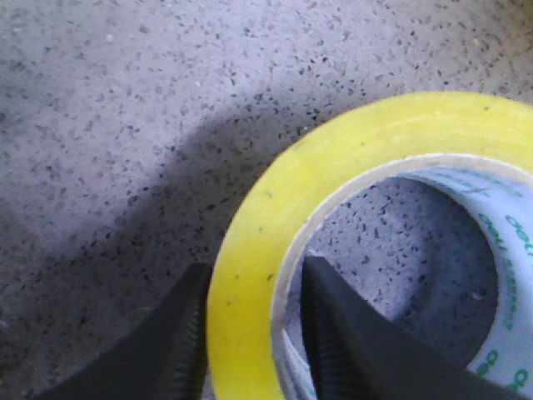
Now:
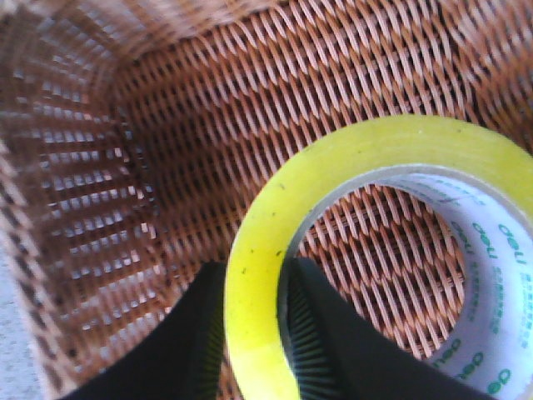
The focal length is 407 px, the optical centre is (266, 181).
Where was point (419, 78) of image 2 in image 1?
out of view
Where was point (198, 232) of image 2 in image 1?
out of view
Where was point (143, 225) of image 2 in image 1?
out of view
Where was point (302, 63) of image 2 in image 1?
out of view
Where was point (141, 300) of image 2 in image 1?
out of view
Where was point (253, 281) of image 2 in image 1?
moved
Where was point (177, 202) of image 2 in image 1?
out of view
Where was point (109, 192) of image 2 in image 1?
out of view
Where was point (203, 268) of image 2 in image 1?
on the gripper
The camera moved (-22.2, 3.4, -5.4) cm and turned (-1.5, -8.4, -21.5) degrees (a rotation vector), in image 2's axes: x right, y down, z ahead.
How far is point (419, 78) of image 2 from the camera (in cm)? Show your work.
Match in image 1: out of view, so can't triangulate
Depth by eye ≈ 20.2 cm
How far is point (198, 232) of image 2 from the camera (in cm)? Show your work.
Match in image 1: out of view, so can't triangulate
Depth by eye ≈ 21.4 cm
